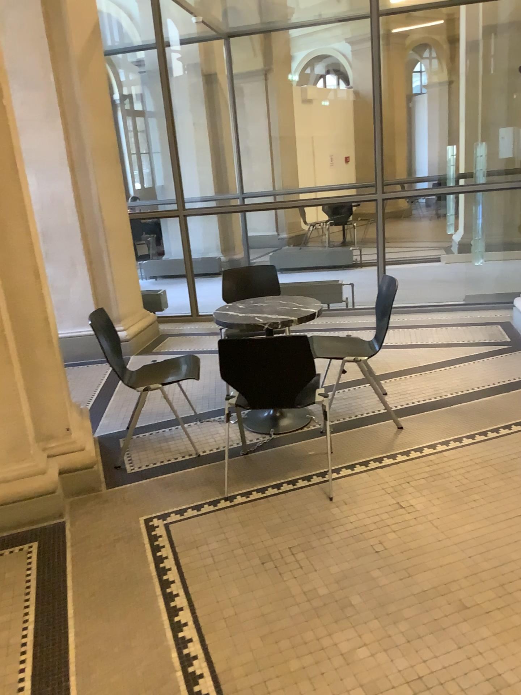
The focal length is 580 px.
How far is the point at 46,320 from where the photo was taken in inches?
111

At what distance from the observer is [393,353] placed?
4.57m

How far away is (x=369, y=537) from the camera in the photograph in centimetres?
239

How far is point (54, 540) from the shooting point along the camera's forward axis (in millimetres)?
2584

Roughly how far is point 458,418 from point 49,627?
2.39 metres

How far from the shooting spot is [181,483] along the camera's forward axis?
2.95m

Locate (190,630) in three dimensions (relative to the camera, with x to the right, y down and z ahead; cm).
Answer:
(-24, 100, 199)

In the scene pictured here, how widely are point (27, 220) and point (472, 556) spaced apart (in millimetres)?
2429

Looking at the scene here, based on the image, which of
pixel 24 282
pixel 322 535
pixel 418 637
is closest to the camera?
pixel 418 637

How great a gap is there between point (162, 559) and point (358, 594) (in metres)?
0.80

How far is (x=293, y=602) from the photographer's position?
6.78 feet

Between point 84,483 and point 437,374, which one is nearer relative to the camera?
point 84,483

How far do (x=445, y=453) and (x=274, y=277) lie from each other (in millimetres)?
1960

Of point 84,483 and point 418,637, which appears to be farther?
point 84,483

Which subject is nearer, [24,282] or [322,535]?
[322,535]

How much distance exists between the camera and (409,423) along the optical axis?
133 inches

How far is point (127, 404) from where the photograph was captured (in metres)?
4.11

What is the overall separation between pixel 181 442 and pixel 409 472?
51.9 inches

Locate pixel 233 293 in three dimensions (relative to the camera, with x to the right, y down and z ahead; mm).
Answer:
(-192, -345, 4270)

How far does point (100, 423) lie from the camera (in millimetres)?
3834

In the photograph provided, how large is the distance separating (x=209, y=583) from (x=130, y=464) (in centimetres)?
116

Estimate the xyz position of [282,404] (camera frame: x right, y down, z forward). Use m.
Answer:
(0.11, 0.30, 2.67)

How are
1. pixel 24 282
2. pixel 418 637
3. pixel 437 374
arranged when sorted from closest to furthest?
pixel 418 637, pixel 24 282, pixel 437 374
